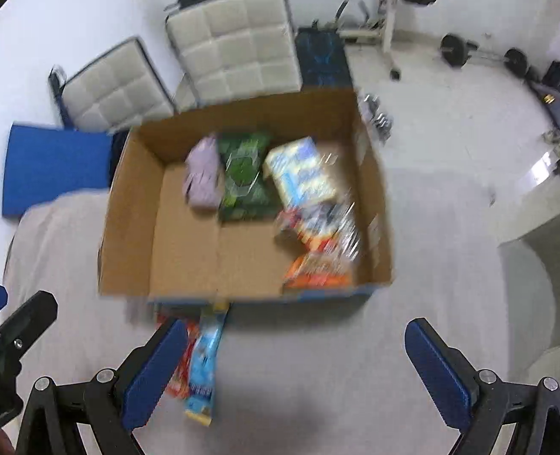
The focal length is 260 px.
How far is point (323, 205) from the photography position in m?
0.294

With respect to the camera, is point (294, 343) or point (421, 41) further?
point (421, 41)

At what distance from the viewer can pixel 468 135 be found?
1113mm

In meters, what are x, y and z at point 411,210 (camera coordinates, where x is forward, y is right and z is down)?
(0.327, 0.177, -0.025)

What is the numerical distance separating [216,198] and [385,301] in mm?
253

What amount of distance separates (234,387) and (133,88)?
0.889 meters

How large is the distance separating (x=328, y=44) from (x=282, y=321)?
154.8 centimetres

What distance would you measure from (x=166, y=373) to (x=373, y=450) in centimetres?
30.8

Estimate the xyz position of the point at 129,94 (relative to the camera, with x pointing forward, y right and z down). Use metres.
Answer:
(0.699, -0.510, -0.454)

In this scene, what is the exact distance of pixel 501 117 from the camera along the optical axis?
1.134 m

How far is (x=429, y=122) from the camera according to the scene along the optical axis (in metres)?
1.171

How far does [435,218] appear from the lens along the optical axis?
12.48 inches

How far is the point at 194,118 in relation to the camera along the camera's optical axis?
1.037 feet

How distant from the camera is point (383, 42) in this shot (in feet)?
4.349

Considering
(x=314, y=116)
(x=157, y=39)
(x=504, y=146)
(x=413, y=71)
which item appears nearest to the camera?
(x=314, y=116)

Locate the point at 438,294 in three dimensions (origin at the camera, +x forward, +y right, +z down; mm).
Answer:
(283, 200, 83)

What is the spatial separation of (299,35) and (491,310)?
169.4cm

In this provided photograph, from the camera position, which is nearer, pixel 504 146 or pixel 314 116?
pixel 314 116

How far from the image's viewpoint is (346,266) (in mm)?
308

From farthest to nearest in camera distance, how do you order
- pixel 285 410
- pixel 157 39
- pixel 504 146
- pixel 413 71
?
pixel 413 71
pixel 504 146
pixel 157 39
pixel 285 410

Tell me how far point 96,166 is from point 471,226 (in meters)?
0.999

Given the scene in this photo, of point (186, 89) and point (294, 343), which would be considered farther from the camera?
point (186, 89)

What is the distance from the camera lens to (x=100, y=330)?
13.13 inches
